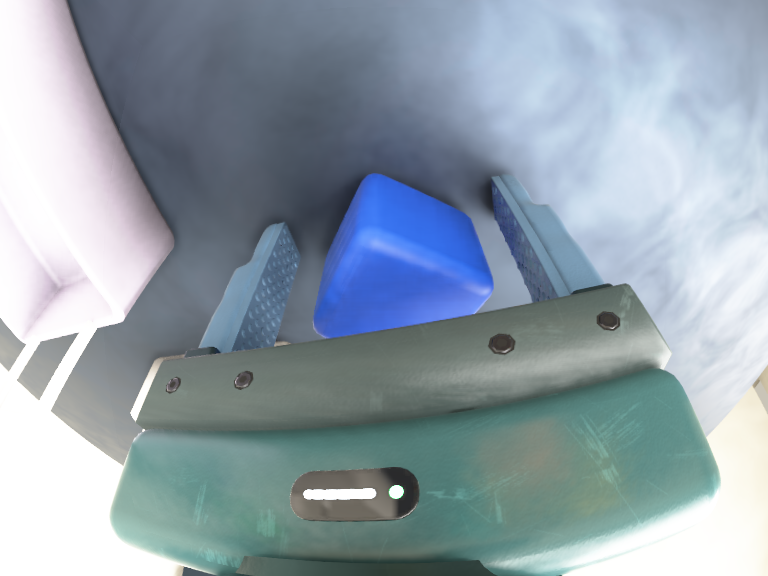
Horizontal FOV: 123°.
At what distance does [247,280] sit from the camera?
12.0 cm

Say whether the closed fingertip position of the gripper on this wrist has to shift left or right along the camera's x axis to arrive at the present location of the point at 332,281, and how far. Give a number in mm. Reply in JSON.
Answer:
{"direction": "left", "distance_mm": 19}

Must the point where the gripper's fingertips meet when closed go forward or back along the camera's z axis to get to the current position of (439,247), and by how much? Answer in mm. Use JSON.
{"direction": "back", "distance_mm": 40}

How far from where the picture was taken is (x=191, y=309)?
18.7 centimetres

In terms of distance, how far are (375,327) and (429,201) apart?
0.171 ft

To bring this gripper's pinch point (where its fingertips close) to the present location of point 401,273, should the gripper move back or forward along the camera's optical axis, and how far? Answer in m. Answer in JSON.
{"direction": "back", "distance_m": 0.044}

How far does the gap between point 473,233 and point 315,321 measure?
0.066 meters

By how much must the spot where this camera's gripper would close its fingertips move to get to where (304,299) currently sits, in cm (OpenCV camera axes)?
(-4.3, 3.6, 3.1)

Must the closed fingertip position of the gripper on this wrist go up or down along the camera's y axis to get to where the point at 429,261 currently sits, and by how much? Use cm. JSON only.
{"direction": "down", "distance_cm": 2.2}

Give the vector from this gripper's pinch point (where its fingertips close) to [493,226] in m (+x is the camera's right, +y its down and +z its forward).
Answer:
(0.046, 0.003, 0.002)

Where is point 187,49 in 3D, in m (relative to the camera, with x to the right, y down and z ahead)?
(-0.074, -0.090, 0.100)

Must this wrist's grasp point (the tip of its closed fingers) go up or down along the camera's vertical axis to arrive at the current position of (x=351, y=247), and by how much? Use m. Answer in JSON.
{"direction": "down", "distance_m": 0.018}

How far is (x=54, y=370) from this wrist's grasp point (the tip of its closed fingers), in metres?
0.376

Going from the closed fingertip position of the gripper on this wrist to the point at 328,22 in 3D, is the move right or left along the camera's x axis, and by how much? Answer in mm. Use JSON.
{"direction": "left", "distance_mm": 21}

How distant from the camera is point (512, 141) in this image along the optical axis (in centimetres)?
12.6

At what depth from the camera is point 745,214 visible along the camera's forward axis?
0.135 meters

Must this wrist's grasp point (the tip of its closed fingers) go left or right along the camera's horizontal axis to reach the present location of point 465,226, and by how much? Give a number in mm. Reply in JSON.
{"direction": "right", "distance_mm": 28}

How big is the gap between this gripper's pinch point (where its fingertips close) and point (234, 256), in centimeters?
7.8

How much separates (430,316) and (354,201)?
0.167ft

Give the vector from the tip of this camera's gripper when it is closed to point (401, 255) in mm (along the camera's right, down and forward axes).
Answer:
(3, 21, -47)
